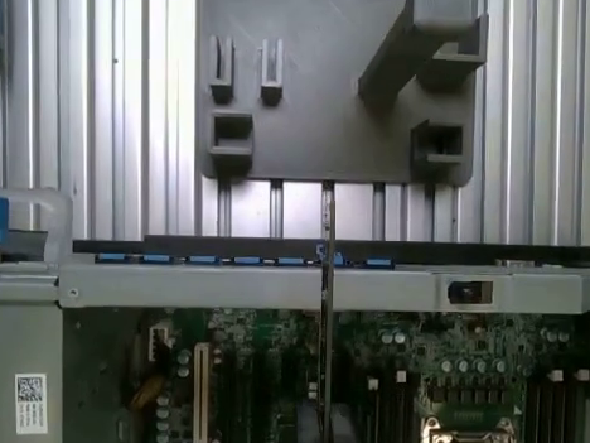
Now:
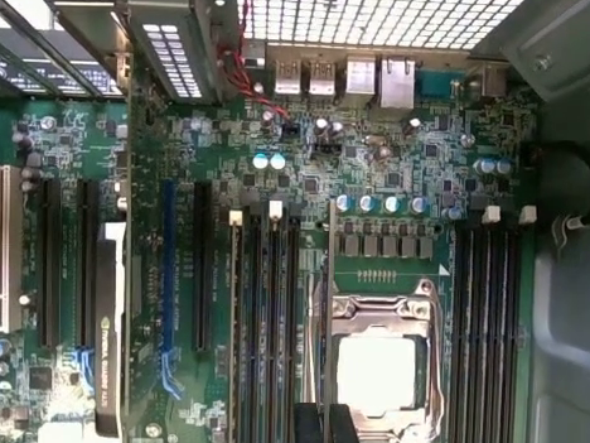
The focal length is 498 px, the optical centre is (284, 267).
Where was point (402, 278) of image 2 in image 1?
[487, 417]
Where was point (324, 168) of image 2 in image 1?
[430, 337]
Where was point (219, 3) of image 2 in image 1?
hidden
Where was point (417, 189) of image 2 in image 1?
[499, 351]
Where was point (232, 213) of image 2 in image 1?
[371, 381]
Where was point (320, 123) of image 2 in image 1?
hidden
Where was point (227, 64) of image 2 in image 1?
hidden
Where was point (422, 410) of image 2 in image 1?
out of view
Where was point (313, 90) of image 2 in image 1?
hidden
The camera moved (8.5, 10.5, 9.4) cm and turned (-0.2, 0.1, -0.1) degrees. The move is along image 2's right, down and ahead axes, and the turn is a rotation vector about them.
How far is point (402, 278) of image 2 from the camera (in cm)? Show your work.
In image 1: (487, 417)
Lens distortion: small
Corrected for the turn = (487, 417) rotated by (0.2, -0.1, 0.1) degrees = (486, 415)
Shift in y = 415 - 278 = 137 px
Pixels from centre = 415 - 267 = 148 px
Depth = (focal length * move down - pixels from centre * move ahead) / shift = (498 * 10.5 - 148 * 9.4) / 137 = (5229 - 1391.2) / 137 = 3837.8 / 137 = 28.0 cm
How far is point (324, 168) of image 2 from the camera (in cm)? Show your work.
In image 1: (430, 337)
Lens distortion: small
Corrected for the turn = (430, 337) rotated by (0.2, -0.1, 0.1) degrees = (429, 335)
Shift in y = 335 - 168 = 167 px
Pixels from centre = 335 - 267 = 68 px
Depth = (focal length * move down - pixels from centre * move ahead) / shift = (498 * 10.5 - 68 * 9.4) / 167 = (5229 - 639.2) / 167 = 4589.8 / 167 = 27.5 cm
